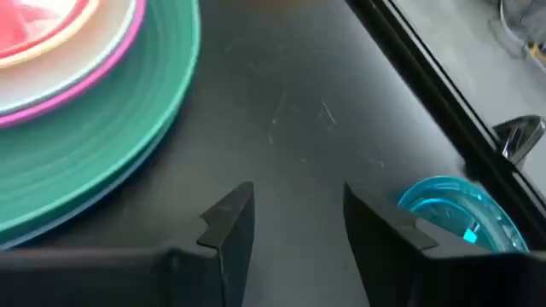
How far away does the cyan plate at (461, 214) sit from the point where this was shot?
around 252 millimeters
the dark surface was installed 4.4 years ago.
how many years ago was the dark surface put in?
4.4 years ago
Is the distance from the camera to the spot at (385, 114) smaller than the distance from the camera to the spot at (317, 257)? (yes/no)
no
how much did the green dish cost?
can't tell from the photo
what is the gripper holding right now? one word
nothing
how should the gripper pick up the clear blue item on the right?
gently, by its rim
